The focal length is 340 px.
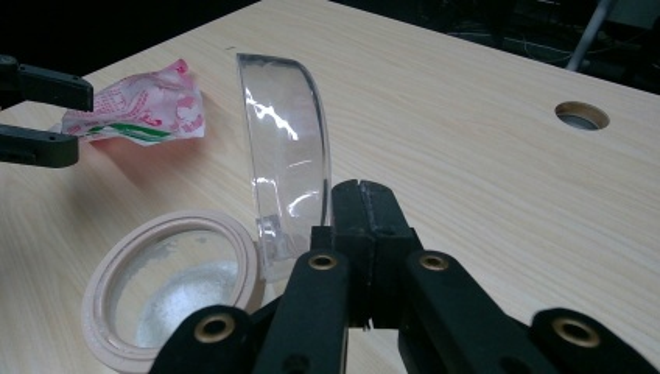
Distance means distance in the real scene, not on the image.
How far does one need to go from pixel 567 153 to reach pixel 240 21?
20.27 inches

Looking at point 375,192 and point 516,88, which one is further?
point 516,88

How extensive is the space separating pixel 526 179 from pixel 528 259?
0.272 ft

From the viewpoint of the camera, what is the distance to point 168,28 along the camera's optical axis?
2.384ft

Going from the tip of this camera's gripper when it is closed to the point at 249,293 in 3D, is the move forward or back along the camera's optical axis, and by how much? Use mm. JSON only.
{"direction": "forward", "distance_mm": 35}

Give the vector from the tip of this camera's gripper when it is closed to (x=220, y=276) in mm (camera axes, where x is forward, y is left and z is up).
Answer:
(62, 65, -40)

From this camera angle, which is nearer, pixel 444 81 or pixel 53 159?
pixel 53 159

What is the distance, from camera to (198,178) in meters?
0.33

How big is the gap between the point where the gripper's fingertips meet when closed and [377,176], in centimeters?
20.4

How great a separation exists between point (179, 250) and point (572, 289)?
0.836 ft

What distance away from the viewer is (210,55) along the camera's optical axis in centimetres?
49.3

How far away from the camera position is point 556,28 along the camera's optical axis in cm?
173.4

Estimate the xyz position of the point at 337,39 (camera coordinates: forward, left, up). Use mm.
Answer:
(501, -11, 218)

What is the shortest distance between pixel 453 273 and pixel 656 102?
1.468ft

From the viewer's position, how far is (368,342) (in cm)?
21.8

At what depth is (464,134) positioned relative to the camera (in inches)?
13.50

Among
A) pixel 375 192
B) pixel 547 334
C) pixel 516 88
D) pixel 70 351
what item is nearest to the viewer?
pixel 547 334

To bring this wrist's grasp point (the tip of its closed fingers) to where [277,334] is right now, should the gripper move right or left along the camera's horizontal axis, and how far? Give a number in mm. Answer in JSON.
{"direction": "left", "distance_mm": 17}

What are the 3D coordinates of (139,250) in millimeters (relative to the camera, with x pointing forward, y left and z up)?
(171, 97, -32)

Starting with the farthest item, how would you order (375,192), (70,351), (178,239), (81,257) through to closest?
(81,257) > (70,351) > (178,239) > (375,192)

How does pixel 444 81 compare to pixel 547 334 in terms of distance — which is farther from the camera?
pixel 444 81

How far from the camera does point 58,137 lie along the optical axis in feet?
0.64

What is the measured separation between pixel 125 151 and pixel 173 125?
0.09 metres

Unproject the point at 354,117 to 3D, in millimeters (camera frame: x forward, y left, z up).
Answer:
(374, -27, 76)

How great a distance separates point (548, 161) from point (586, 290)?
12.8cm

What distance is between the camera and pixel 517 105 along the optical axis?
371mm

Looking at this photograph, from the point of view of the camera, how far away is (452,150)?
1.080ft
